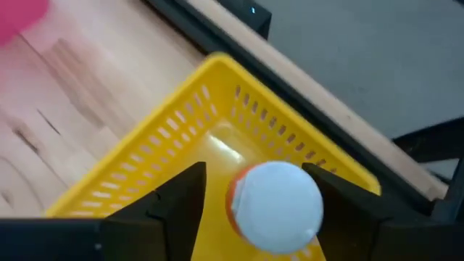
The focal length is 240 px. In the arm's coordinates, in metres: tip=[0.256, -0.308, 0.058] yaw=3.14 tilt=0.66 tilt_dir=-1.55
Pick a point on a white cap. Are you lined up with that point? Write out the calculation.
White cap: pixel (275, 206)
Spot straight below the gripper: (255, 171)
Gap right in the image ≈ 0.003 m
Gap up in the image ≈ -0.015 m
Image right, in the arm's axes = (cos(yaw), sin(yaw)) = (cos(3.14), sin(3.14)) = (-1.000, 0.002)
Image up, in the arm's axes = (-sin(yaw), cos(yaw)) = (-0.002, -1.000)
Move = gap right · image right + gap up · image up = 0.003 · (-1.000, 0.002) + (-0.015) · (-0.002, -1.000) = (-0.003, 0.015) m
New position = tip + move = (0.256, -0.308) + (-0.003, 0.015) = (0.253, -0.293) m
Distance to move = √((-0.003)² + 0.015²) = 0.015 m
Lined up (within 0.02 m)? 0.015 < 0.02, so yes
